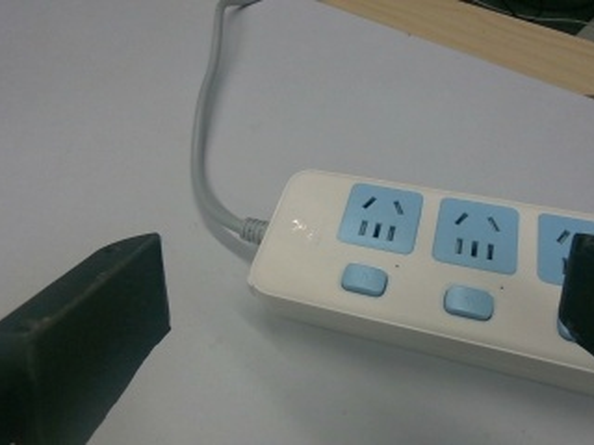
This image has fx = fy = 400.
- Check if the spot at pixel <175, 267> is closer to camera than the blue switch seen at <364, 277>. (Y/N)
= N
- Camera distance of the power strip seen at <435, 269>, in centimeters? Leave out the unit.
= 16
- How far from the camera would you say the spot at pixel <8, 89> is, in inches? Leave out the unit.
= 14
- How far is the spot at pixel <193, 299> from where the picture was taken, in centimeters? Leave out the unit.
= 21
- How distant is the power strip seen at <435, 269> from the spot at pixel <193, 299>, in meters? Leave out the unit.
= 0.12
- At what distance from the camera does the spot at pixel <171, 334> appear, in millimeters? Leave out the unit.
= 198
